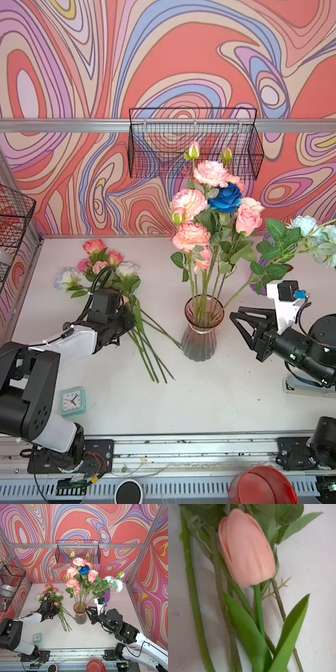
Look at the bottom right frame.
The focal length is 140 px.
(1) To grasp the peach tulip at pixel (246, 547), what opening width is needed?
Solution: Looks like 1.2 in.
